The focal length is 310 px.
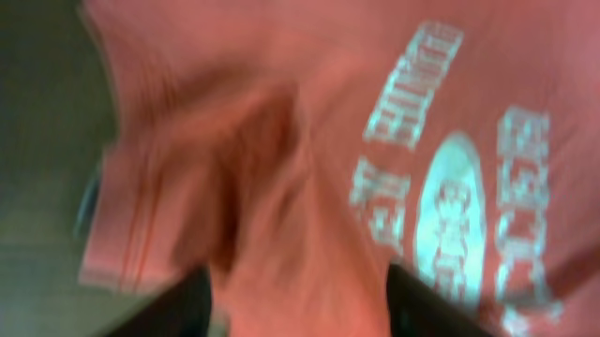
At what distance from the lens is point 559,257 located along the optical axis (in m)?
0.242

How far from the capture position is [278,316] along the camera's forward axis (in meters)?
0.167

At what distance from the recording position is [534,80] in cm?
25.2

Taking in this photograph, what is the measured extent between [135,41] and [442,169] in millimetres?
204

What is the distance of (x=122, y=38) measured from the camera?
15.5cm

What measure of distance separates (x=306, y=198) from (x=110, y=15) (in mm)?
141

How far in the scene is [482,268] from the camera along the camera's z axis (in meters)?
0.216

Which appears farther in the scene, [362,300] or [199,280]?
[362,300]

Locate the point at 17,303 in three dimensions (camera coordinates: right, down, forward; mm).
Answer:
(-124, 59, 133)

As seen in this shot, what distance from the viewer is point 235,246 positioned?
157 millimetres

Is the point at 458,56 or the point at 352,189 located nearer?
the point at 352,189

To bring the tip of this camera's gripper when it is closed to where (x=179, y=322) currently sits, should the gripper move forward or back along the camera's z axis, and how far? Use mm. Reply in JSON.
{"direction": "back", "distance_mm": 27}

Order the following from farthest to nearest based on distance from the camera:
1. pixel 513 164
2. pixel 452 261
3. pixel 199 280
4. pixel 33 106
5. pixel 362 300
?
pixel 513 164
pixel 452 261
pixel 362 300
pixel 33 106
pixel 199 280

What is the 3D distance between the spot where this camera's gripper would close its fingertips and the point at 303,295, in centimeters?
8.4

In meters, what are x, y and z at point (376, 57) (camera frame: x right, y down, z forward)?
(0.050, -0.074, 0.200)

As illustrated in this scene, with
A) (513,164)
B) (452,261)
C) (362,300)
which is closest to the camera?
(362,300)

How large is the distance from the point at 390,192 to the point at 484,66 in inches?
5.18

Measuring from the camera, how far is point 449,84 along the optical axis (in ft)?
0.721

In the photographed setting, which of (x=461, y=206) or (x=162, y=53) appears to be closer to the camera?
(x=162, y=53)

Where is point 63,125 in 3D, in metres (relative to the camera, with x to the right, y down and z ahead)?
(-0.113, -0.021, 0.144)

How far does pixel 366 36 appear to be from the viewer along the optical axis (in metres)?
0.199

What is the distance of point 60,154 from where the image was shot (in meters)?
0.142

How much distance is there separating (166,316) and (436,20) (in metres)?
0.246

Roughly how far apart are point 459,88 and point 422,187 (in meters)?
0.082

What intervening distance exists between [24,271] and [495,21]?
34.2cm

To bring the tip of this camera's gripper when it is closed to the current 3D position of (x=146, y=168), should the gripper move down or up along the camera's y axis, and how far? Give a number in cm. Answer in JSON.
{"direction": "up", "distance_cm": 3.4}

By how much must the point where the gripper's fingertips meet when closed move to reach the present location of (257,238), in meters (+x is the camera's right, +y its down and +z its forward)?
(-0.022, 0.003, 0.066)
